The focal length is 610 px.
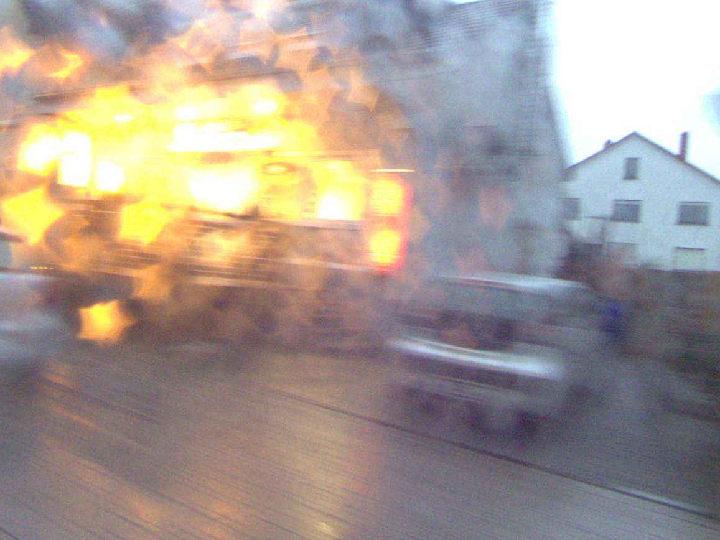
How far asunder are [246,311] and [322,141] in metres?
3.17

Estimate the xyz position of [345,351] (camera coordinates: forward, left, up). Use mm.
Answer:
(8924, 199, -1142)

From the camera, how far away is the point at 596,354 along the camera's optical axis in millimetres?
6790

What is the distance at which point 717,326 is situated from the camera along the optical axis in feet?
31.9

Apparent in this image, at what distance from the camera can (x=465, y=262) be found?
11.6 meters

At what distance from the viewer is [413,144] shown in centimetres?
976

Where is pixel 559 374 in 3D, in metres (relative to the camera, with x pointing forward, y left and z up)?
(5.42, -1.78, -0.90)

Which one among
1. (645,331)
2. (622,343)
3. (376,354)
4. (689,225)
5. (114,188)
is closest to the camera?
(376,354)

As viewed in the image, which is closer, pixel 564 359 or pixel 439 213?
pixel 564 359

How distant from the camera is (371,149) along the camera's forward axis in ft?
33.3

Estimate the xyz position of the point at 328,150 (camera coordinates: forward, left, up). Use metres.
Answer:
(10.66, 0.53, 1.99)

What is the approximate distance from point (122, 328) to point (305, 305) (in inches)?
111

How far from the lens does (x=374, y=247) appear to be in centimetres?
998

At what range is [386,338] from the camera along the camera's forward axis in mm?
9741

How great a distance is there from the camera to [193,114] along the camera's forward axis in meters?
12.0

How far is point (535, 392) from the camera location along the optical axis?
17.9ft

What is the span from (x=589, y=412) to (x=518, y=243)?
7.54m

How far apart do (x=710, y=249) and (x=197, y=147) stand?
34.6 meters

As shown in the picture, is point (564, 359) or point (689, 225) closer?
point (564, 359)

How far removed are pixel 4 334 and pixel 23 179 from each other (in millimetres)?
13386

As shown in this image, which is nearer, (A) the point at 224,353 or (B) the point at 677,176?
(A) the point at 224,353

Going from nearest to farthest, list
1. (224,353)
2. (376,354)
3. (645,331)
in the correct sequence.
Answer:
(224,353)
(376,354)
(645,331)

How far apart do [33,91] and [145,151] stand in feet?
18.2
